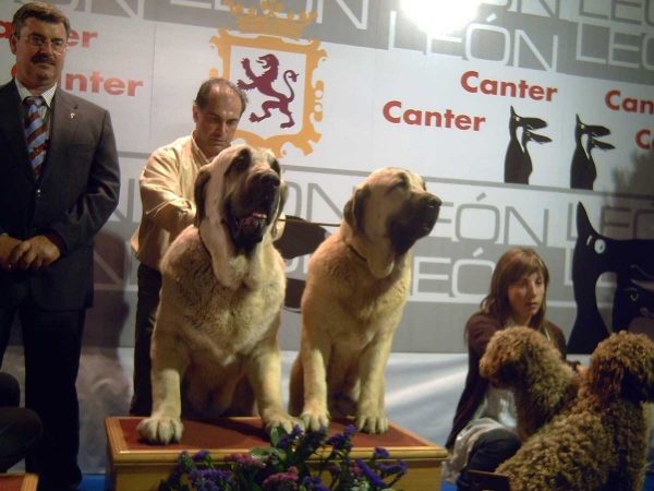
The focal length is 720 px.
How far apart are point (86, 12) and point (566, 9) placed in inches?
95.8

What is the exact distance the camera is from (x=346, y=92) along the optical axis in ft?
11.5

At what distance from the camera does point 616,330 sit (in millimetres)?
3877

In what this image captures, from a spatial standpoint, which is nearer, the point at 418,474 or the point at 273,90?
the point at 418,474

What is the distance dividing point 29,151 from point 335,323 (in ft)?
4.16

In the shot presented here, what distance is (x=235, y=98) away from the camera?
8.71 feet

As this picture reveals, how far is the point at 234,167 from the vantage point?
2023 millimetres

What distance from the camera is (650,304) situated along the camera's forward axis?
3.91m

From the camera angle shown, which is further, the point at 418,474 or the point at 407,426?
the point at 407,426

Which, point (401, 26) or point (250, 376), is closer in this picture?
point (250, 376)

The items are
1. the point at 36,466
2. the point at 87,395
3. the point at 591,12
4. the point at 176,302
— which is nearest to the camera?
the point at 176,302

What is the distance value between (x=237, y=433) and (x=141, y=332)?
0.89 m

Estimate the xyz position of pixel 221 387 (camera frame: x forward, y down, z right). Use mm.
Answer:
(2281, 454, -336)

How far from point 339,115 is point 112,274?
4.33 ft

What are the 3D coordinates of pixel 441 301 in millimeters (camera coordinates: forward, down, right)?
(3689, 290, 593)

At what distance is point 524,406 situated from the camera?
7.09ft

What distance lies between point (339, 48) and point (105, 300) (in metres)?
1.63

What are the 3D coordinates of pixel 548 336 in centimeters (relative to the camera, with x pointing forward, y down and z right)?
(310, 39, 96)

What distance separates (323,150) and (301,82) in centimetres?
34

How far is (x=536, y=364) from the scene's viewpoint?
6.95ft

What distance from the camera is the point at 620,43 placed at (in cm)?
389

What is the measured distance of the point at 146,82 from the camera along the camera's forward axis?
3.26 meters

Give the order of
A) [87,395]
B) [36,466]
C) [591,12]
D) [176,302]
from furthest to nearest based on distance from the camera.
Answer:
[591,12] → [87,395] → [36,466] → [176,302]
